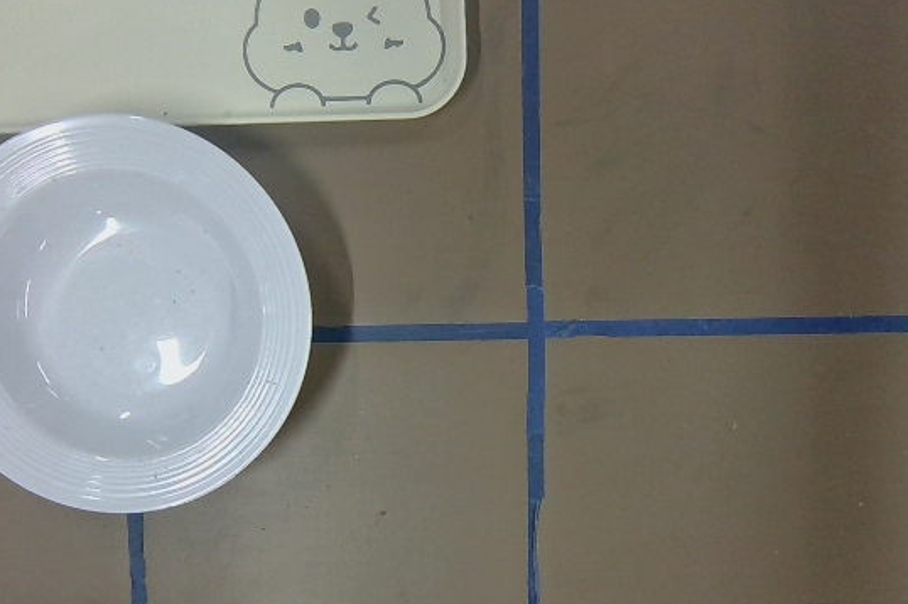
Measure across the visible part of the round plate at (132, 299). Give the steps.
True size ≈ 22.1 cm
Opposite edges: (132, 117), (132, 512)
Size in the image = 512 - 117 = 395 px
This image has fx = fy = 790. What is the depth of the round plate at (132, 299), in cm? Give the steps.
Distance from the camera = focal length · true size / size in the image = 790 · 22.1 / 395 = 44.2 cm
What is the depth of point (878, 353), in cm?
46.5
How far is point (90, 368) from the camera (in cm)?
46.7
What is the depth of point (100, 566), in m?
0.485
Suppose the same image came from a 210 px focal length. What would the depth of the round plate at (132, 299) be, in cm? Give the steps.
Distance from the camera = focal length · true size / size in the image = 210 · 22.1 / 395 = 11.7 cm
